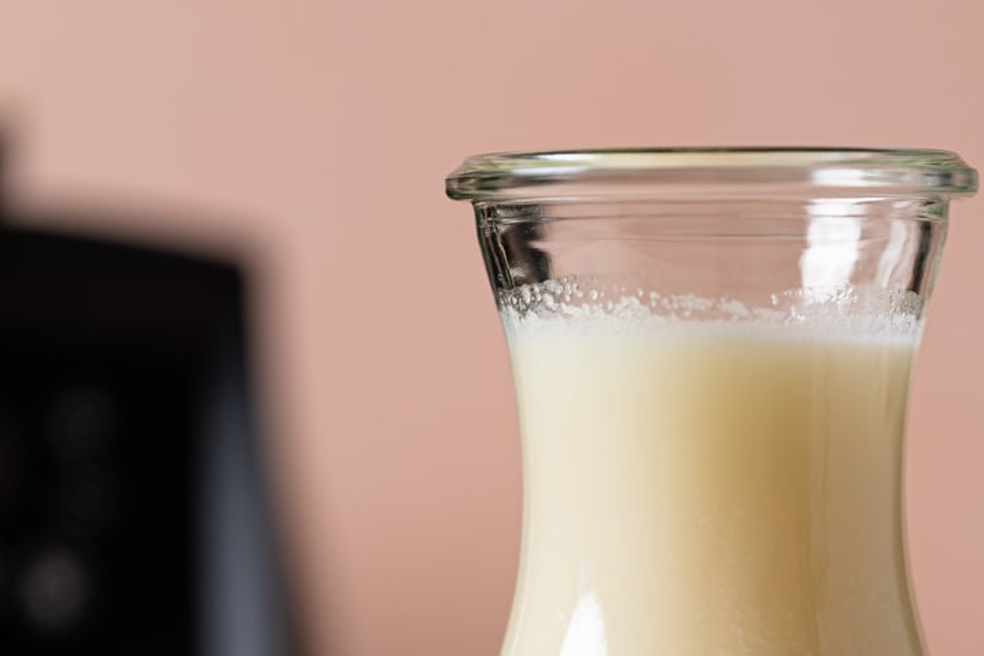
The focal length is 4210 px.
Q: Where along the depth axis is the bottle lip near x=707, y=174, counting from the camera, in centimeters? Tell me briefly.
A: From where the picture was taken, the bottle lip near x=707, y=174 is about 52.4cm away.
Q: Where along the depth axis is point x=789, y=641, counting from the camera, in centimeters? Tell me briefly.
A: From where the picture was taken, point x=789, y=641 is about 53.2cm away.
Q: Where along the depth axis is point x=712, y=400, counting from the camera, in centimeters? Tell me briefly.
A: From where the picture was taken, point x=712, y=400 is about 53.1cm away.
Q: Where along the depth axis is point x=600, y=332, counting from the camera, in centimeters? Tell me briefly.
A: From where the picture was taken, point x=600, y=332 is about 53.5cm away.
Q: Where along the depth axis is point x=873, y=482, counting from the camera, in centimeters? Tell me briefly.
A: From where the picture was taken, point x=873, y=482 is about 54.1cm away.
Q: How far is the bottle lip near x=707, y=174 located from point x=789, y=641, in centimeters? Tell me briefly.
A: The real-world distance between the bottle lip near x=707, y=174 and point x=789, y=641 is approximately 5.9cm.
